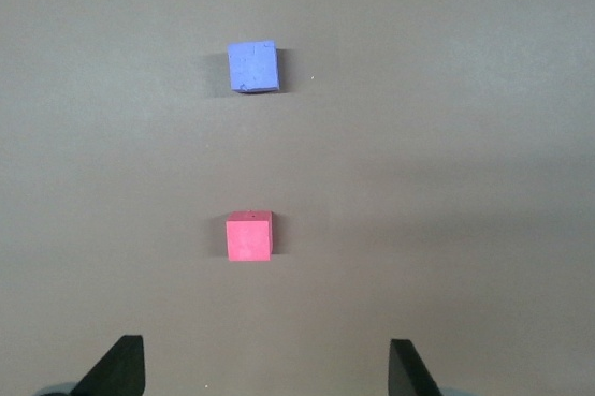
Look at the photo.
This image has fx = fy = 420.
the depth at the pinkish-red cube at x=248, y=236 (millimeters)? 588 mm.
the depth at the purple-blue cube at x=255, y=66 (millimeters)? 538 mm.
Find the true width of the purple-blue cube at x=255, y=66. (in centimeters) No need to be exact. 6 cm.
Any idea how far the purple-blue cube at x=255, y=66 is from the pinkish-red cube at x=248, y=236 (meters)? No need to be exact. 0.23 m.
